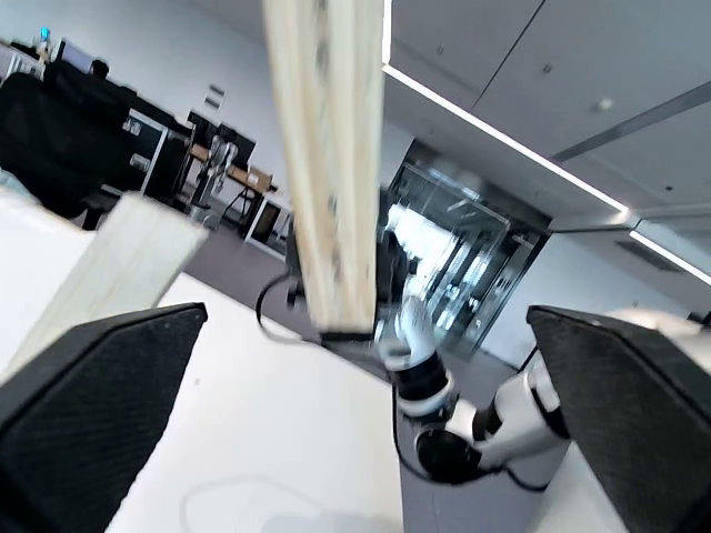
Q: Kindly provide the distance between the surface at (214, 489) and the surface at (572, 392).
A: 35.0 centimeters
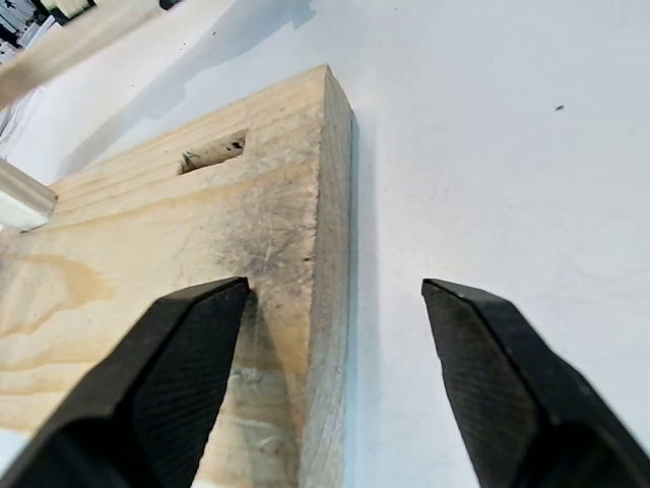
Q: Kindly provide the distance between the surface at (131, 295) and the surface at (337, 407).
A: 9.2 centimeters
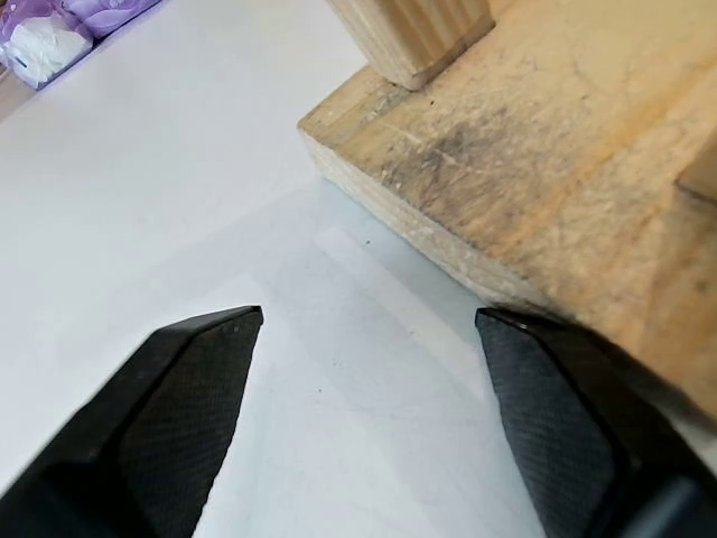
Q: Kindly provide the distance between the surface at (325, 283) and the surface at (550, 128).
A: 9.0 centimeters
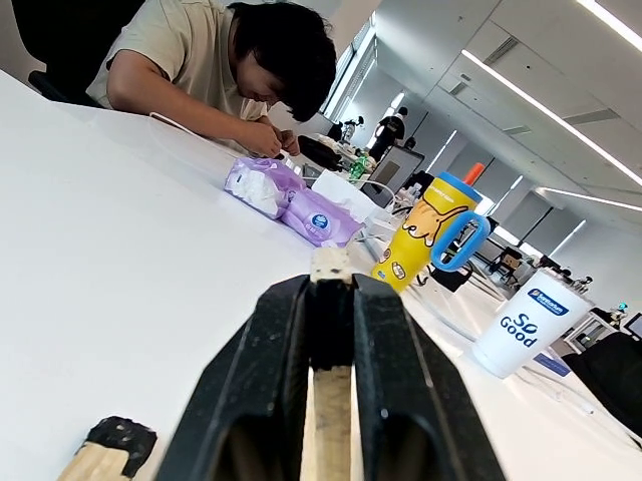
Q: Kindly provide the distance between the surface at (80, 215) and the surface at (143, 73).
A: 45.5 centimeters
